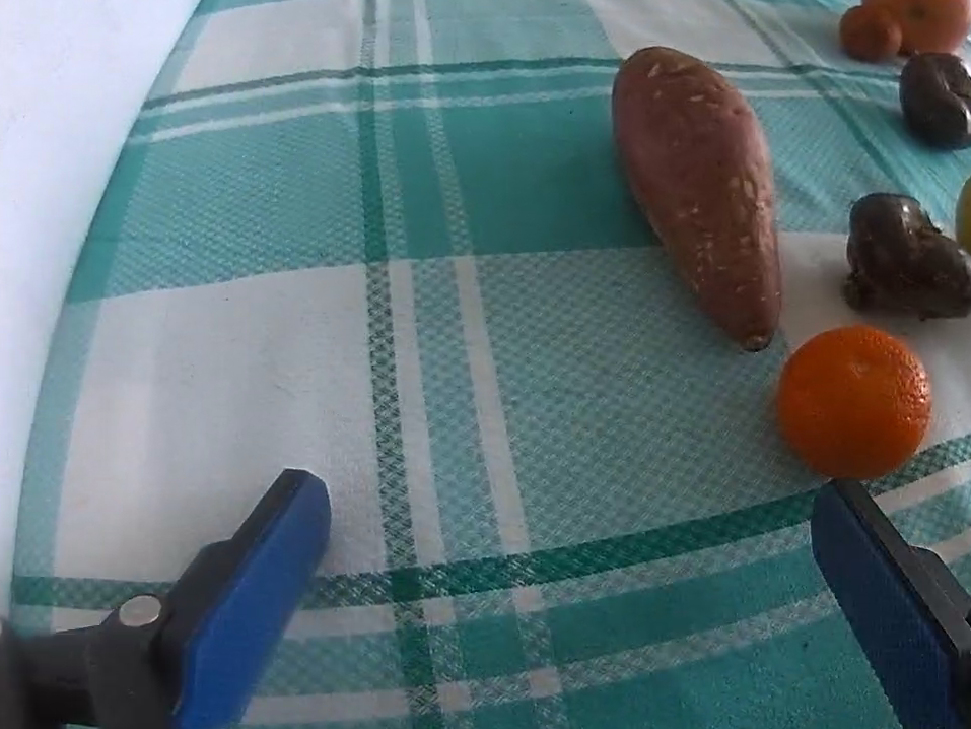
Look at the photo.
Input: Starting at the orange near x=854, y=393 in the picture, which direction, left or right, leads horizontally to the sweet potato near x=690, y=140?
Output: left
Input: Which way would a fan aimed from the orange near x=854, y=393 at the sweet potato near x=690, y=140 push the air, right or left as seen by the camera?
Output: left
